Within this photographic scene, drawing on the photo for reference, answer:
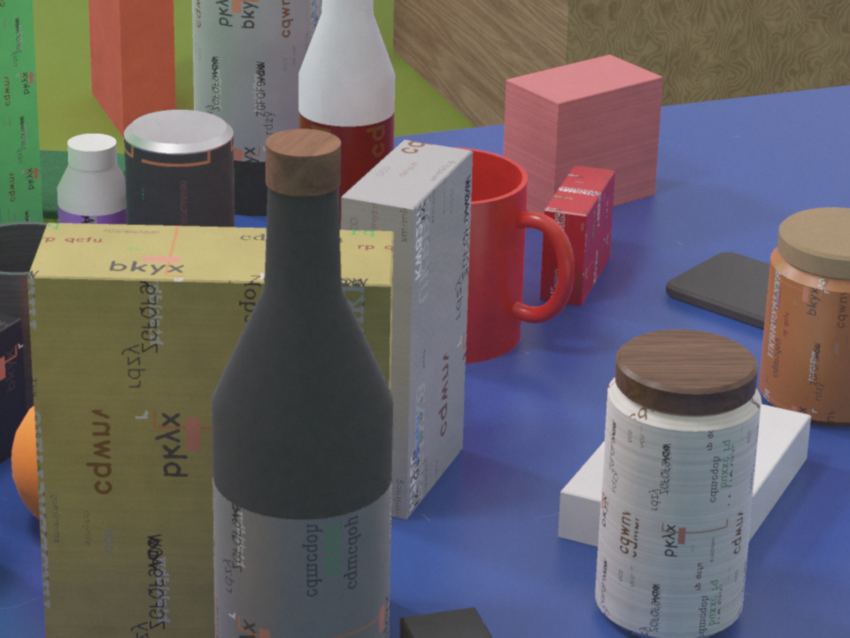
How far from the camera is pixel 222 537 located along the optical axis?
1034 millimetres

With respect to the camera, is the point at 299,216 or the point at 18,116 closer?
the point at 299,216

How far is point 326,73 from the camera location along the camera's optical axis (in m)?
1.505

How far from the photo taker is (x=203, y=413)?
1124 millimetres

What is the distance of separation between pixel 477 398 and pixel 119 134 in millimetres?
2218

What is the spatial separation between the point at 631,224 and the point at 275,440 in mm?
721

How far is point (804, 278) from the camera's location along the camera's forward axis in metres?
1.383

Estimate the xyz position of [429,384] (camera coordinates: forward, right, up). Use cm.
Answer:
(130.4, 0.3, -3.5)

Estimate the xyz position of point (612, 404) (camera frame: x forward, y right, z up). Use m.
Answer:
(1.174, 0.090, -0.041)

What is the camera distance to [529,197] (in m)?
1.686

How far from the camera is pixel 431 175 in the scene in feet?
4.169

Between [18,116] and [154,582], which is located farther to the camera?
[18,116]

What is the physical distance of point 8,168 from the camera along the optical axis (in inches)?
58.87

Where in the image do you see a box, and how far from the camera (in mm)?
[583,229], 1533 mm

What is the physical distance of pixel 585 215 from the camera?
5.016 ft

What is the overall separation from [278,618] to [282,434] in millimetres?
87

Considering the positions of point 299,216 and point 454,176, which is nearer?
point 299,216

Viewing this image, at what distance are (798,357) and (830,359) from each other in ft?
0.063
